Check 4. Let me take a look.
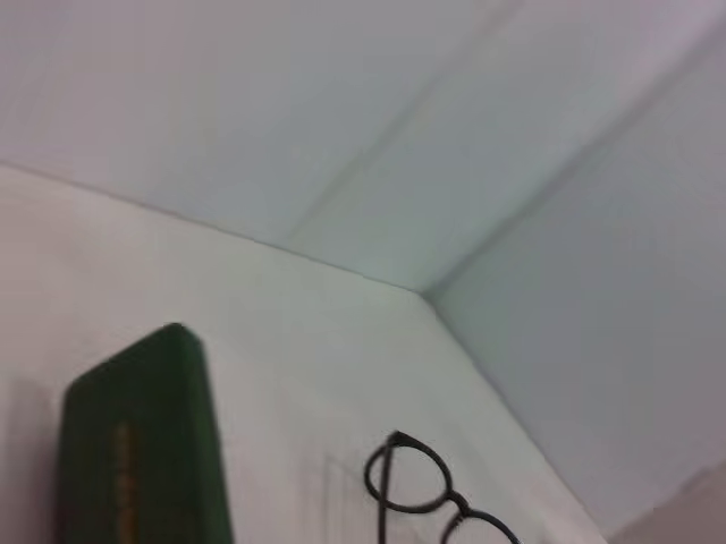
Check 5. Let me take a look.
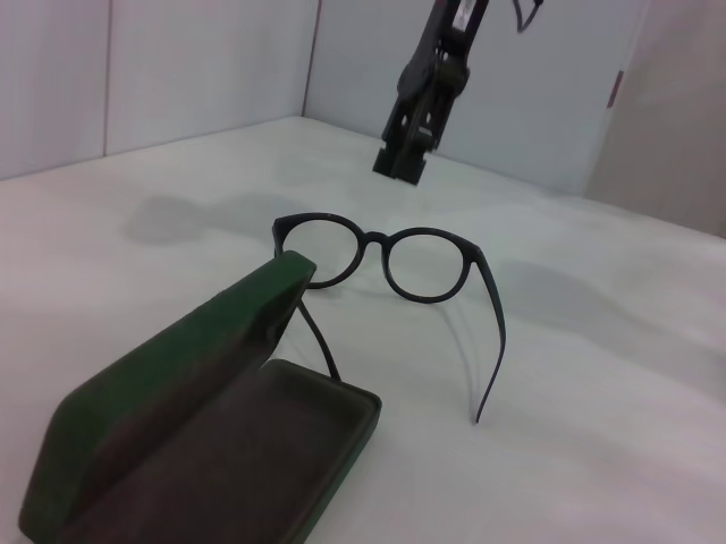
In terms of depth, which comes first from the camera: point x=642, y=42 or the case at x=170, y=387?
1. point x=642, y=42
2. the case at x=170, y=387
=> 2
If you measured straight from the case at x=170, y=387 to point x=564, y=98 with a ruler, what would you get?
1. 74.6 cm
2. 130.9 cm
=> 1
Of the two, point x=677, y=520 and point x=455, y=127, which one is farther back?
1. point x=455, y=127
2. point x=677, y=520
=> 1
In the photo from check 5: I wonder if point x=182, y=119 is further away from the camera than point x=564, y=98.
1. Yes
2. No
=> 2
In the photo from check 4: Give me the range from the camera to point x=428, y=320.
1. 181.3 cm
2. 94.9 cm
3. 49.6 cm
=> 2
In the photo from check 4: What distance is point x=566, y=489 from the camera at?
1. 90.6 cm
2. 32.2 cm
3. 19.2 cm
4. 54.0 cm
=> 1
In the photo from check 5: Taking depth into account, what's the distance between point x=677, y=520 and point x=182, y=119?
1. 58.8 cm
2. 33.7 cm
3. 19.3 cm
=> 1
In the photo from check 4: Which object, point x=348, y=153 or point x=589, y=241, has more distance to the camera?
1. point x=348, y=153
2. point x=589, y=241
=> 2
